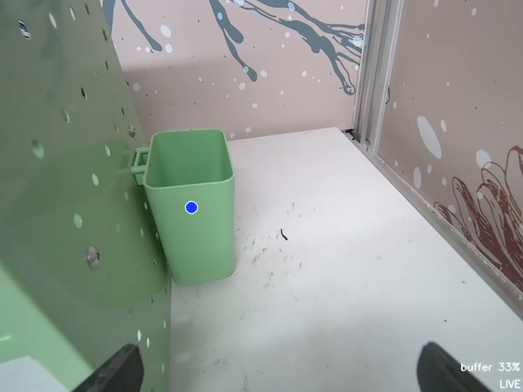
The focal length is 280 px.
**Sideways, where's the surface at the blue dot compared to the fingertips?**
Left: 59 mm

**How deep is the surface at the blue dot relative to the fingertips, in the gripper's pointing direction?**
Roughly 109 mm

